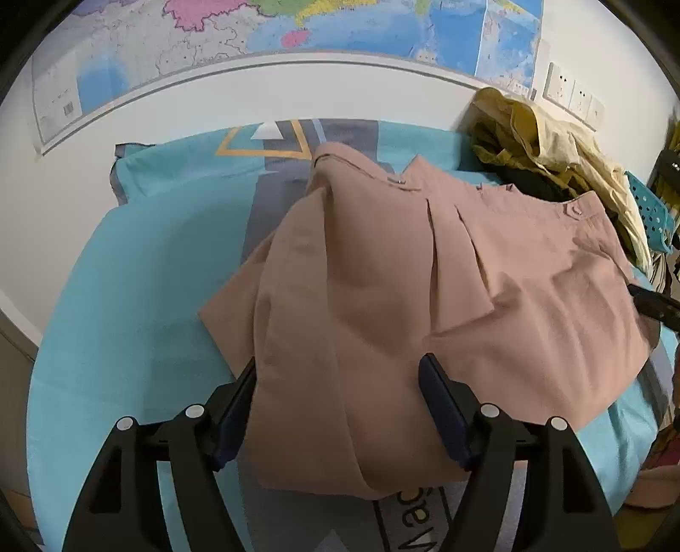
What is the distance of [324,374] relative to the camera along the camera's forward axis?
0.097 metres

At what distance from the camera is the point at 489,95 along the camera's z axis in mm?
274

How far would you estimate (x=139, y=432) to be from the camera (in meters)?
0.060

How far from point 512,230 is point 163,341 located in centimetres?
29.8

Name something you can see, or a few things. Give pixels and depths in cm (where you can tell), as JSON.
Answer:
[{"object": "teal perforated basket", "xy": [648, 212]}, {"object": "dusty-pink pleated garment", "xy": [425, 289], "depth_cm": 14.6}, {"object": "map", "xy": [297, 30]}, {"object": "teal bed sheet", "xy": [140, 297], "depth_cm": 17.8}]

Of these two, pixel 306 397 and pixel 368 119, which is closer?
pixel 306 397

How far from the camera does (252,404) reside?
0.294 feet

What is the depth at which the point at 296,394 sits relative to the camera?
0.093 meters

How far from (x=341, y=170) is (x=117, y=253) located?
10.03 inches

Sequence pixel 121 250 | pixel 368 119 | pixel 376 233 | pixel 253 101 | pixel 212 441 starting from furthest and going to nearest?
pixel 368 119
pixel 253 101
pixel 121 250
pixel 376 233
pixel 212 441

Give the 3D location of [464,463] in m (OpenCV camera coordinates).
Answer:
(0.038, 0.053, 0.060)

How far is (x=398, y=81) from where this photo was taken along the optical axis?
0.900ft

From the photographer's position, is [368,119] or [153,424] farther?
[368,119]

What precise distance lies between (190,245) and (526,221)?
0.325 metres

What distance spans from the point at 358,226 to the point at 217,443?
13.0 centimetres

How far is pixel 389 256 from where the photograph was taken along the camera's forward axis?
14.8cm

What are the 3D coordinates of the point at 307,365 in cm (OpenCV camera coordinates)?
(-1.3, 2.9, 9.8)

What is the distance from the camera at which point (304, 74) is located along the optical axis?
253 mm
